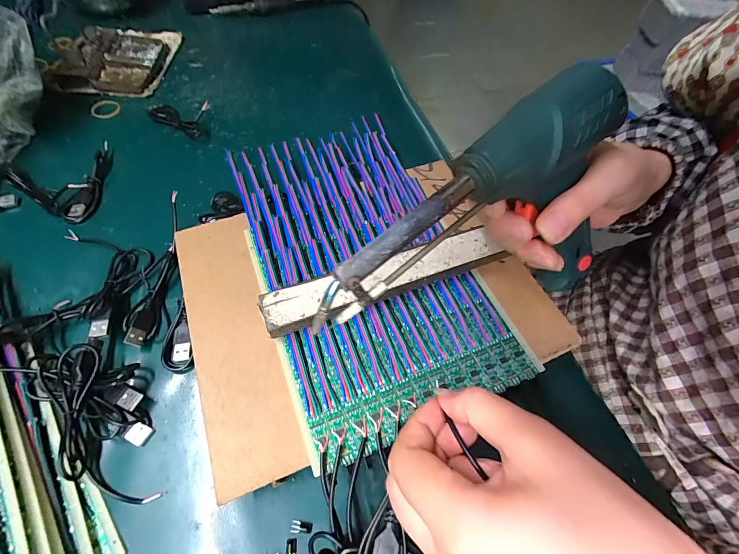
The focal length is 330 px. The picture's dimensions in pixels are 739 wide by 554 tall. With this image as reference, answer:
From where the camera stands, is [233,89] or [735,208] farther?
[233,89]

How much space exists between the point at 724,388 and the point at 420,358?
169 mm

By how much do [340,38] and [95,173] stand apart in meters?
0.387

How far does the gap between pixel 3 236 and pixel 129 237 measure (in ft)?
0.433

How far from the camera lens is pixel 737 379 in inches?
7.02

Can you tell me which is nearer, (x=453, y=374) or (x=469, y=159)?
(x=469, y=159)

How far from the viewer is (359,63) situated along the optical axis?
522mm

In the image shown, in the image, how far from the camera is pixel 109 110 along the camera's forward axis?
16.31 inches

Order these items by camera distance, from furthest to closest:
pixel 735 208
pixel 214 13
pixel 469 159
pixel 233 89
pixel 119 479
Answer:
pixel 214 13, pixel 233 89, pixel 119 479, pixel 735 208, pixel 469 159

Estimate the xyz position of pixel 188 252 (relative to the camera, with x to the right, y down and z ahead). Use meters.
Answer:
(-0.147, -0.020, 0.273)

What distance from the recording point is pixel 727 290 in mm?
185

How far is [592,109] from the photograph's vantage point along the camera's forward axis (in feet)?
0.533

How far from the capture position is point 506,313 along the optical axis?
253 millimetres

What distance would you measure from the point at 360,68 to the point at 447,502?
1.863 ft

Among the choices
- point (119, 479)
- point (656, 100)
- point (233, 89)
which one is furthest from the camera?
point (656, 100)

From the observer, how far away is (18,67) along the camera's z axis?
0.335 metres

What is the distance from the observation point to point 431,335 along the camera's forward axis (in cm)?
24.1

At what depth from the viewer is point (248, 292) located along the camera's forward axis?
0.259 metres

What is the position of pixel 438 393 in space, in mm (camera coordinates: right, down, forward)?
(39, 66, 191)

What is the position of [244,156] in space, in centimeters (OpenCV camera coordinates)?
(-12.2, -11.7, 32.6)

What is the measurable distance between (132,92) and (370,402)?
0.487 m

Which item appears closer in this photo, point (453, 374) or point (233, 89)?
point (453, 374)

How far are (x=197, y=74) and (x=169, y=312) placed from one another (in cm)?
36.7
